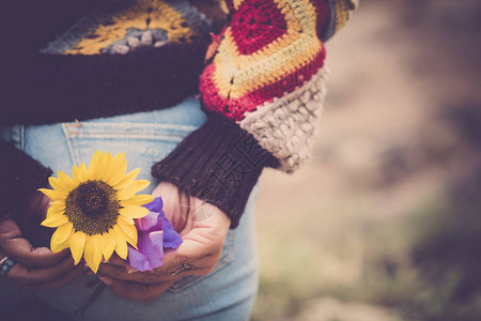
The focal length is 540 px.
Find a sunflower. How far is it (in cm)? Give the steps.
Location: (96, 209)
Opposite edges: (72, 255), (124, 154)
Apparent size = √((124 − 72)² + (255 − 154)²) = 114 px
True size ≈ 9.5 cm
Distance from the camera = focal length × true size / apparent size = 540 × 9.5 / 114 = 45.0 cm
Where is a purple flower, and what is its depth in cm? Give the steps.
Location: (153, 238)
Opposite edges: (142, 271), (161, 199)
Apparent size = √((161 − 142)² + (271 − 199)²) = 74 px
True size ≈ 6.3 cm
Distance from the camera = focal length × true size / apparent size = 540 × 6.3 / 74 = 46.0 cm
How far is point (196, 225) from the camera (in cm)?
49.7
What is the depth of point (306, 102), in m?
0.54
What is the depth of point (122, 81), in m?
0.53
